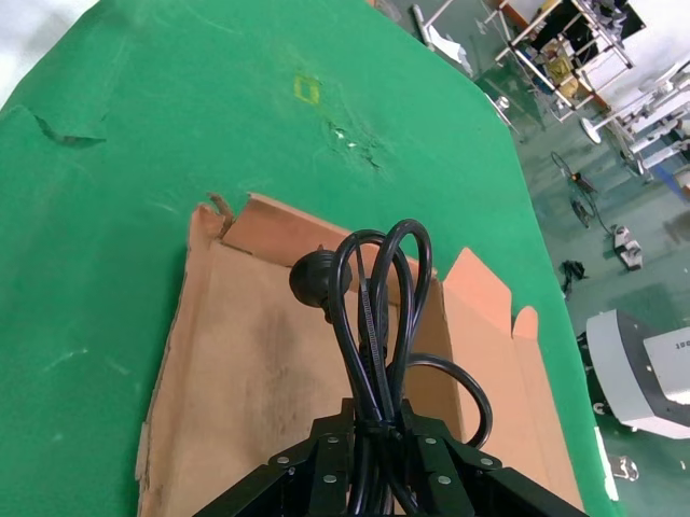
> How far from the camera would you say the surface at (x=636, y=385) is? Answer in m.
Approximately 1.819 m.
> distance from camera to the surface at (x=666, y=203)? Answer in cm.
Around 520.2 cm.
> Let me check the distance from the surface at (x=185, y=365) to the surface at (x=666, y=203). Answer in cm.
My estimate is 646.4 cm.
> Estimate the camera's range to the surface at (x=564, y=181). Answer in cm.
Maybe 346.4 cm.
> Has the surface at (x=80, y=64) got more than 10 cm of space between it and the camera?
Yes
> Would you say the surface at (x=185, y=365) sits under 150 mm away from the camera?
No
